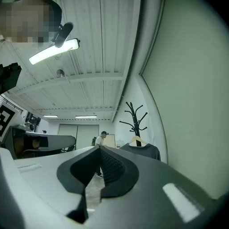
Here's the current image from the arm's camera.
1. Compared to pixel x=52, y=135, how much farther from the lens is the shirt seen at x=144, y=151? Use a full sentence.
The shirt seen at x=144, y=151 is farther from the camera than pixel x=52, y=135 by 0.52 m.
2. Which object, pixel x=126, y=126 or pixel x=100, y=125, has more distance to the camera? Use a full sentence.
Of pixel x=126, y=126 and pixel x=100, y=125, the more remote from the camera is pixel x=100, y=125.
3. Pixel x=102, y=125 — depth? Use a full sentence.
Measured from the camera, pixel x=102, y=125 is 4.68 m away.
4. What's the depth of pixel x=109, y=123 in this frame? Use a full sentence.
The distance between the lens and pixel x=109, y=123 is 4.73 m.
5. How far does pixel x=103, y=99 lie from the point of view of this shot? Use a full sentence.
Pixel x=103, y=99 appears at a camera distance of 2.65 m.
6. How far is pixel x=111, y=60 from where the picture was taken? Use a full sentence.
In camera coordinates, pixel x=111, y=60 has a depth of 1.31 m.
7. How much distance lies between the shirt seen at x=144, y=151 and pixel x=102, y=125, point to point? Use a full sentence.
The Euclidean distance from the shirt seen at x=144, y=151 to pixel x=102, y=125 measures 4.26 m.
